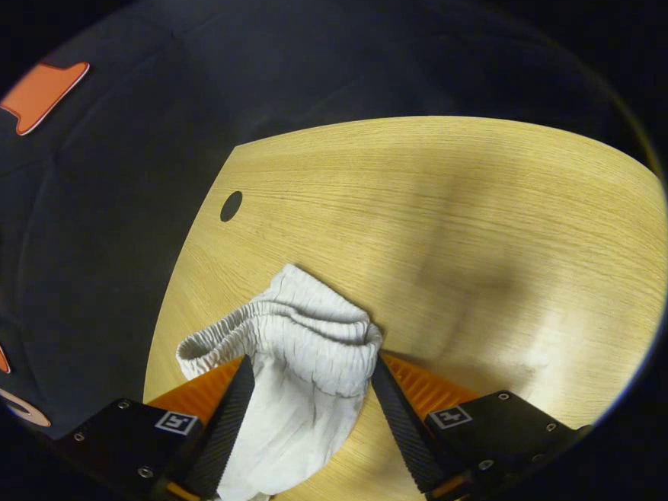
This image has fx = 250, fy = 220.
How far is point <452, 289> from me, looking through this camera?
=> Roughly 14.1 cm
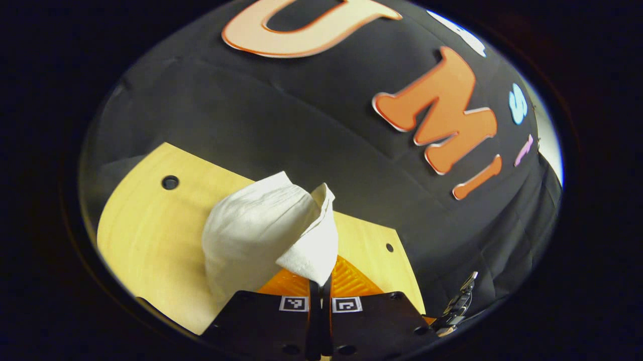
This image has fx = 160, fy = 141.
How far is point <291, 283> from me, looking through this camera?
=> Roughly 8.7 cm
